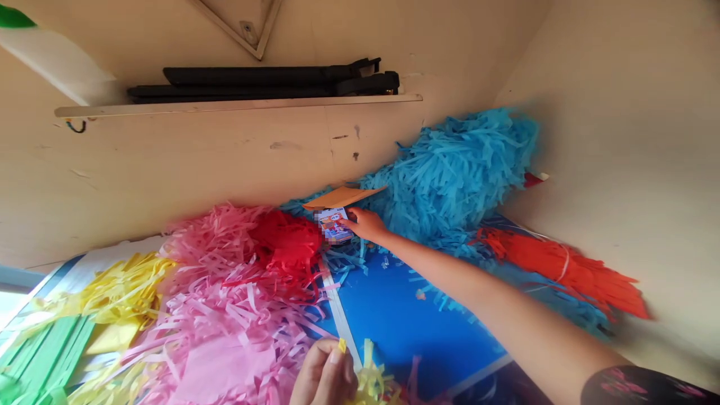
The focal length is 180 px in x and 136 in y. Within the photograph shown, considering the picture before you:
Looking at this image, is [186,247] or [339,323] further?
[186,247]

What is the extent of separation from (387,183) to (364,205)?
0.104 m

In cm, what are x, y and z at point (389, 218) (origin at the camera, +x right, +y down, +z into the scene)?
(6.4, 5.5, 45.8)

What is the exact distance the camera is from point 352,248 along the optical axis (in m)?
0.476

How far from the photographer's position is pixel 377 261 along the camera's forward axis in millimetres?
451

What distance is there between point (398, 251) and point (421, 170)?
0.257 m

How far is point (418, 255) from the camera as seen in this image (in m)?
0.355

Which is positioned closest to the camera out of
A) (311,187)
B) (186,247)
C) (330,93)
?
(330,93)

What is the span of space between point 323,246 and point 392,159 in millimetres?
411

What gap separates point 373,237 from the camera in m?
0.396

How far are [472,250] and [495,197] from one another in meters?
0.194

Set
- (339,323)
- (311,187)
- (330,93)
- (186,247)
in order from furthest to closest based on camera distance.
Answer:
(311,187)
(186,247)
(339,323)
(330,93)

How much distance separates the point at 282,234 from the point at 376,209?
27.4 cm

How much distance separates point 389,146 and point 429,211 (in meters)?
0.286

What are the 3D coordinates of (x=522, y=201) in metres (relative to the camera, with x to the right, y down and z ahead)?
(0.469, -0.002, 0.527)

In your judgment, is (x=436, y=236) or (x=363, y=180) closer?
(x=436, y=236)

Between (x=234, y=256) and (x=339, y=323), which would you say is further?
(x=234, y=256)

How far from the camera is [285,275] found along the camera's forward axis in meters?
0.406

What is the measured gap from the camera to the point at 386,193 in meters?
0.489

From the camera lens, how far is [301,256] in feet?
1.377

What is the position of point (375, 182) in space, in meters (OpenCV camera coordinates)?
(0.031, -0.075, 0.518)

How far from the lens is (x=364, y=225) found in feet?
1.327

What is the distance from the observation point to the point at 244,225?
0.467 m
